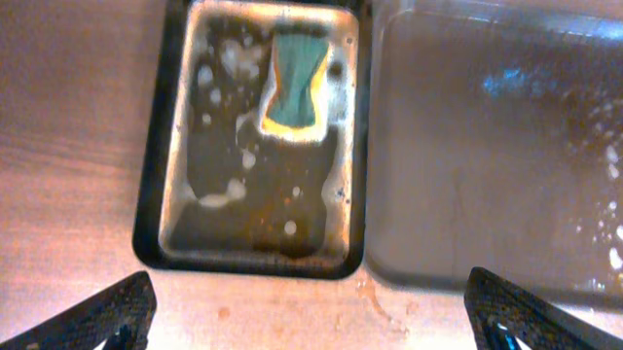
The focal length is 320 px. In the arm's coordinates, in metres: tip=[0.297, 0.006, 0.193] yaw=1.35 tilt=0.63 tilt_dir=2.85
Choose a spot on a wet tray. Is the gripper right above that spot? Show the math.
Wet tray: pixel (251, 208)
Where the gripper would land: (299, 248)
Offset right in the image ≈ -0.045 m
Offset up in the image ≈ 0.036 m
Image right, in the arm's axes = (cos(yaw), sin(yaw)) = (cos(1.35), sin(1.35)) = (0.219, 0.976)
Image up, in the arm's axes = (-sin(yaw), cos(yaw)) = (-0.976, 0.219)
Move = offset right × image right + offset up × image up = -0.045 × (0.219, 0.976) + 0.036 × (-0.976, 0.219) = (-0.045, -0.036) m
Goal = tip + move = (0.297, 0.006) + (-0.045, -0.036) = (0.252, -0.030) m
Length of the move = √((-0.045)² + (-0.036)²) = 0.058 m
Lined up (within 0.02 m)? 0.058 ≥ 0.02, so no
